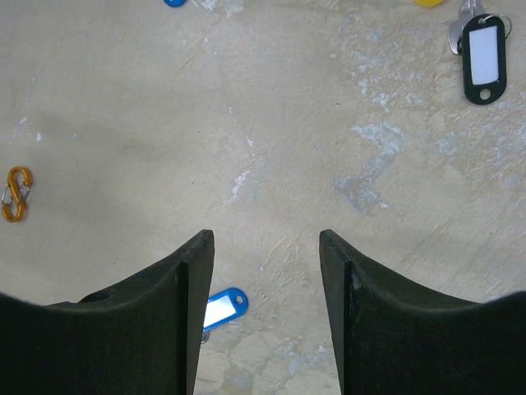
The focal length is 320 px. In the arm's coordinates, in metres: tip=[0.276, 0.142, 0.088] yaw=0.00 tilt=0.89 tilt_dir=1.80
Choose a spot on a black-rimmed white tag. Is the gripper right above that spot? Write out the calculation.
Black-rimmed white tag: at (482, 39)
Spot straight below the gripper: (297, 220)
Error right in the image ≈ 0.108 m
Error up in the image ≈ 0.105 m
Image right, in the arm's axes = (cos(yaw), sin(yaw)) = (cos(0.00), sin(0.00)) = (1.000, 0.000)
Image up, in the arm's axes = (-sin(yaw), cos(yaw)) = (0.000, 1.000)
Move = error right * image right + error up * image up = 0.108 * (1.000, 0.000) + 0.105 * (0.000, 1.000) = (0.108, 0.105) m
Goal = tip + move = (0.276, 0.142) + (0.108, 0.105) = (0.384, 0.247) m
Distance to move = sqrt(0.108^2 + 0.105^2) = 0.151 m
Lined up (within 0.02 m)? 0.151 >= 0.02, so no
